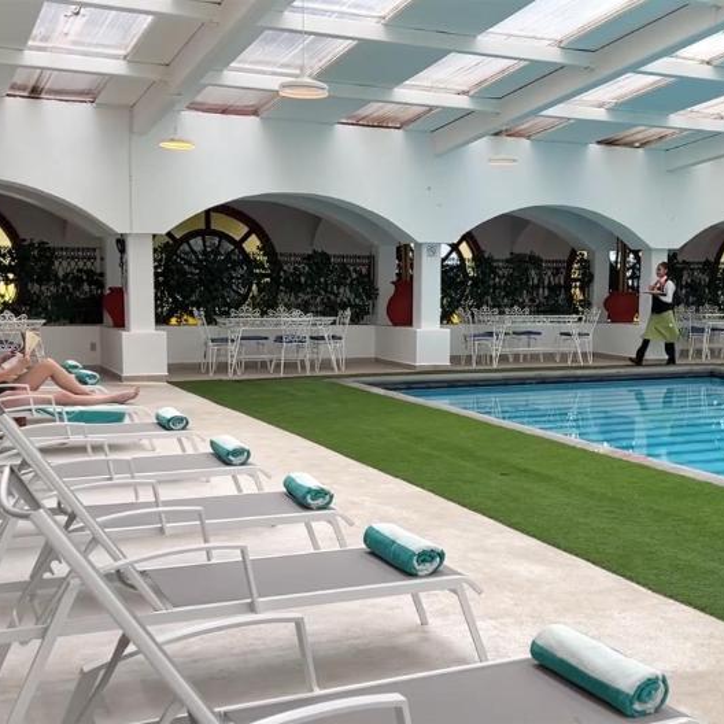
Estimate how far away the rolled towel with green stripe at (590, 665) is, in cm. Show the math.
Edge pixels: (531, 639), (665, 705)
Real size: about 38.9 cm
Size in the image = sqrt((665 - 531)^2 + (705 - 639)^2) = 149 px
Focal length: about 1020 px
Distance = focal length * real size / size in the image = 1020 * 38.9 / 149 = 266.3 cm
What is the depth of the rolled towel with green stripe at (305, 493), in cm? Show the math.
Edge pixels: (285, 477), (331, 508)
Real size: about 25.6 cm
Size in the image = sqrt((331 - 285)^2 + (508 - 477)^2) = 55 px
Distance = focal length * real size / size in the image = 1020 * 25.6 / 55 = 474.8 cm
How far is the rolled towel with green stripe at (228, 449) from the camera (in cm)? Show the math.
Edge pixels: (209, 439), (249, 463)
Real size: about 25.6 cm
Size in the image = sqrt((249 - 209)^2 + (463 - 439)^2) = 47 px
Distance = focal length * real size / size in the image = 1020 * 25.6 / 47 = 555.6 cm
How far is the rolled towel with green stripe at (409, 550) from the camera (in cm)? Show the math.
Edge pixels: (364, 529), (441, 568)
Real size: about 31.6 cm
Size in the image = sqrt((441 - 364)^2 + (568 - 529)^2) = 86 px
Distance = focal length * real size / size in the image = 1020 * 31.6 / 86 = 374.8 cm
